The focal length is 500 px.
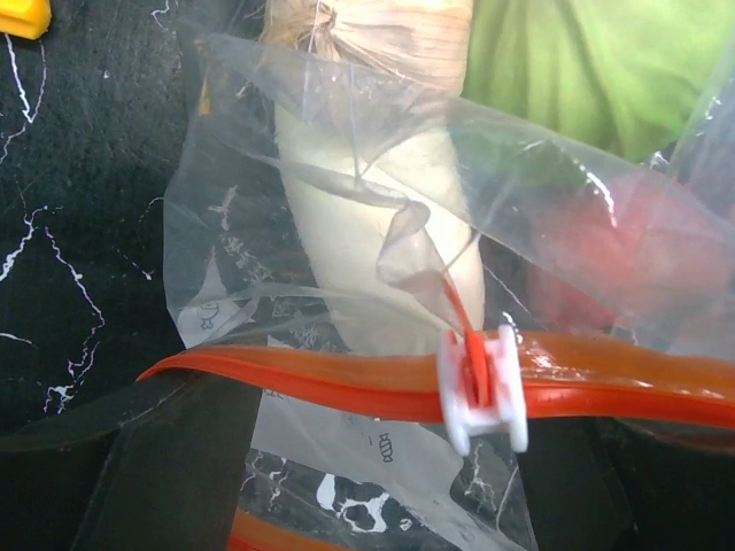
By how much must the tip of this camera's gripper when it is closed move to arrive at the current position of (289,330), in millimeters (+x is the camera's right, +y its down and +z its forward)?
(-33, 1, 39)

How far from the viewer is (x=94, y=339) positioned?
0.176 meters

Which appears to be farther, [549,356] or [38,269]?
[38,269]

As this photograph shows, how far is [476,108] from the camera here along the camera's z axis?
0.183m

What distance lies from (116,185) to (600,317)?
19.0cm

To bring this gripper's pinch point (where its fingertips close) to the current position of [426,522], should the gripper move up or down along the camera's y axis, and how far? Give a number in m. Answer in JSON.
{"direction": "down", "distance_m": 0.103}

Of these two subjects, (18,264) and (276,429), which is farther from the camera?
(276,429)

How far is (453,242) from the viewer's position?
0.183 metres

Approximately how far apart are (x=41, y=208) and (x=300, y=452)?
0.132 metres

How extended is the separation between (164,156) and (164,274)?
0.134 feet

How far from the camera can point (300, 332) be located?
0.618 feet

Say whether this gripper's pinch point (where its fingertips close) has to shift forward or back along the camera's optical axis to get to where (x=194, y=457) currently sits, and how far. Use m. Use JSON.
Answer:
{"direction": "back", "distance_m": 0.052}

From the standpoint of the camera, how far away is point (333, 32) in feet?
0.563

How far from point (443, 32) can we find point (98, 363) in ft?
0.562

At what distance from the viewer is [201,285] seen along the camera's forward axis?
0.599 feet

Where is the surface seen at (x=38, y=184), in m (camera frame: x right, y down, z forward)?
(-0.104, -0.029, 0.161)

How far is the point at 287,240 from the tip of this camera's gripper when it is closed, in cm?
5.5

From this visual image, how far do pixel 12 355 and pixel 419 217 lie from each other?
145mm

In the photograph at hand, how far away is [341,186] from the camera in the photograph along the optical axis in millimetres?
170

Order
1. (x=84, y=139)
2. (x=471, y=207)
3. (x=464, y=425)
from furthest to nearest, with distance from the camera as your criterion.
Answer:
(x=471, y=207) → (x=84, y=139) → (x=464, y=425)

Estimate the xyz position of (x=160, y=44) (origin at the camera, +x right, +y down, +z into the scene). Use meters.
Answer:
(-0.067, -0.075, 0.162)

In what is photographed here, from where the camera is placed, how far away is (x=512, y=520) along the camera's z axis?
256mm

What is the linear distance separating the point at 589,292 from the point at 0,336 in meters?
0.216

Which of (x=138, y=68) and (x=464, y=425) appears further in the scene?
(x=138, y=68)

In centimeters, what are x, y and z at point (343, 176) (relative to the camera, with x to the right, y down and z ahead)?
(-0.8, -3.4, 17.0)

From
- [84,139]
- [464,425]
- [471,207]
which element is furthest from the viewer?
[471,207]

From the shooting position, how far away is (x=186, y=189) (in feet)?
0.572
